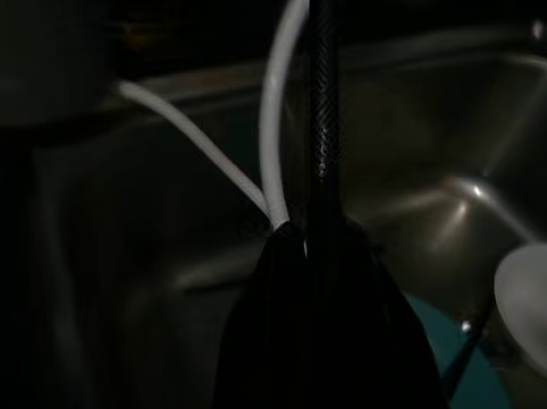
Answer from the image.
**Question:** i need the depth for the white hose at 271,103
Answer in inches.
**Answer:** 8.1 inches

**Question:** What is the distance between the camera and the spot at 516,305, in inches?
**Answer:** 17.8 inches

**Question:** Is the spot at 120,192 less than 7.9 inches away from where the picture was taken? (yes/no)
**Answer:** no

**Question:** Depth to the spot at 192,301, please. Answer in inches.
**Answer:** 17.1 inches

